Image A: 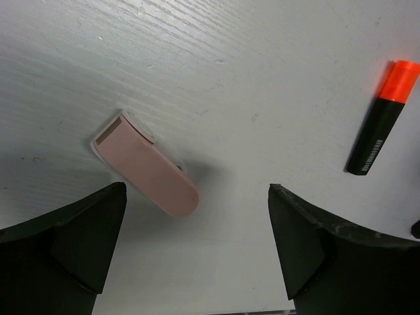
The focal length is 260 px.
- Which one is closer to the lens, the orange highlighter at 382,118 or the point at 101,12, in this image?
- The point at 101,12.
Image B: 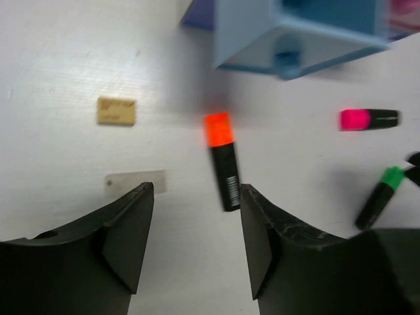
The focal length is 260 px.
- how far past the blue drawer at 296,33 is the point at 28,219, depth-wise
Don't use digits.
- Ten centimetres.
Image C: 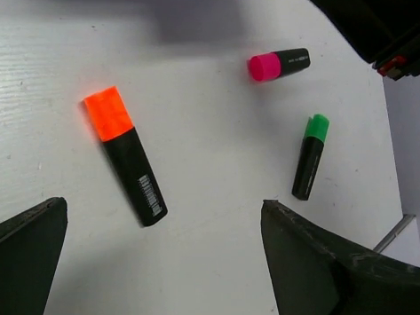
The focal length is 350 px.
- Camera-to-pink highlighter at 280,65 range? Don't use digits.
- Thirty-eight centimetres.
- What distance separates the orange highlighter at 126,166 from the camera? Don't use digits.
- Twenty-four centimetres.
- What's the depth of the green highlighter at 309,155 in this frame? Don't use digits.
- Forty-two centimetres.
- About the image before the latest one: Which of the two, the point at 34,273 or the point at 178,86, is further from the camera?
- The point at 178,86.
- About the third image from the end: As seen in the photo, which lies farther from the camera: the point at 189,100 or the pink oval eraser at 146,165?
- The point at 189,100.
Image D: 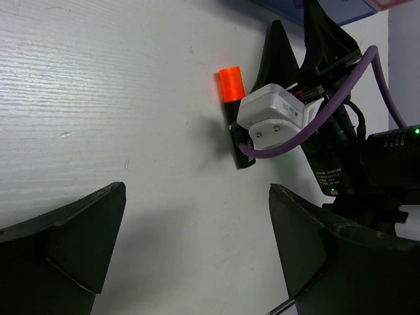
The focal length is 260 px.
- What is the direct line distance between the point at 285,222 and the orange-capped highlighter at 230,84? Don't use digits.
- Seventeen centimetres.
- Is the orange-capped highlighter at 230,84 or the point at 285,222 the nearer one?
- The point at 285,222.
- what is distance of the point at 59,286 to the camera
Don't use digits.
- Eight centimetres.
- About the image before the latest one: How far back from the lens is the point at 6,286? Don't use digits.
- Nine centimetres.
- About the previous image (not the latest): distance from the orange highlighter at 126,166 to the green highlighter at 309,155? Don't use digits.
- Twenty-five centimetres.
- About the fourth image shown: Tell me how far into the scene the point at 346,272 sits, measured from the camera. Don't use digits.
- Seven centimetres.
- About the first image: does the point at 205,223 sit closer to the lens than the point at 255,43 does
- Nope.
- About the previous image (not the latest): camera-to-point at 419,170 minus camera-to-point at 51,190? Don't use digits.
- Forty-four centimetres.
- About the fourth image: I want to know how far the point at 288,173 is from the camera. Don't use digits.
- Thirty-five centimetres.
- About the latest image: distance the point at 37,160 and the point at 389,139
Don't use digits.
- Twenty-eight centimetres.
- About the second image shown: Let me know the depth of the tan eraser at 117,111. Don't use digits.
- Twenty-three centimetres.
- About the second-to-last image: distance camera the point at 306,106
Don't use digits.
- Forty-four centimetres.
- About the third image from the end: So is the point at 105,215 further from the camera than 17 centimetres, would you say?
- Nope.
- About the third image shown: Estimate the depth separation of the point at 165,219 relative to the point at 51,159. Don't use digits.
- Six centimetres.
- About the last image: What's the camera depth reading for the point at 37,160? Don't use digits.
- Seventeen centimetres.
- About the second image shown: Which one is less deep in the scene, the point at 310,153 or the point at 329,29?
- The point at 329,29.
